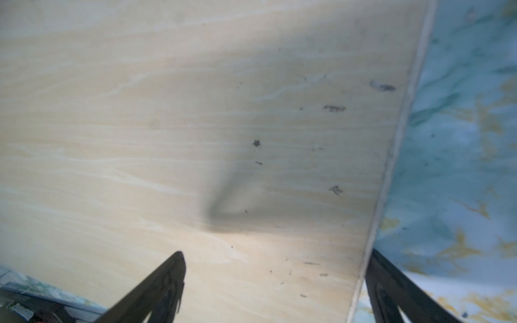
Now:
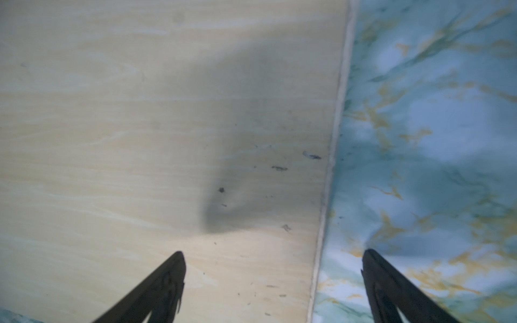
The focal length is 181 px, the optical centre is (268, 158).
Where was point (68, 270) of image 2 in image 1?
[92, 239]
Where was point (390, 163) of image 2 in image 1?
[480, 175]
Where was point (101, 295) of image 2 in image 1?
[122, 267]
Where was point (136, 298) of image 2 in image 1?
on the gripper
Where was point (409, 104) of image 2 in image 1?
out of view
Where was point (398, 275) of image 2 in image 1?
on the gripper
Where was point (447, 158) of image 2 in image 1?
out of view
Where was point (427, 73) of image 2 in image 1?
out of view
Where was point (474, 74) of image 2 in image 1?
out of view
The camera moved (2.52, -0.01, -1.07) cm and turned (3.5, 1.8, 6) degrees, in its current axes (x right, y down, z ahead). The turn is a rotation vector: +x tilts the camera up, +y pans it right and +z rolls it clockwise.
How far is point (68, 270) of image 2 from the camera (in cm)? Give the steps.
Match in image 1: (92, 239)
Lens distortion: small, but non-square pixels can throw off triangulation
Estimated depth ~ 15.5 cm
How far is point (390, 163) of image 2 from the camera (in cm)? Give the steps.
Match in image 1: (480, 175)
Lens distortion: small
Without the rotation = (480, 175) rotated by (-3.5, -1.8, -6) degrees = (469, 164)
Shift in x = 469 - 390 = 79 px
Pixels from centre = 469 - 268 = 201 px
Depth = (focal length * move right - pixels from centre * move ahead) / shift = (181 * 2.52 - 201 * (-1.07)) / 79 = (456.12 - (-215.07)) / 79 = 671.19 / 79 = 8.5 cm
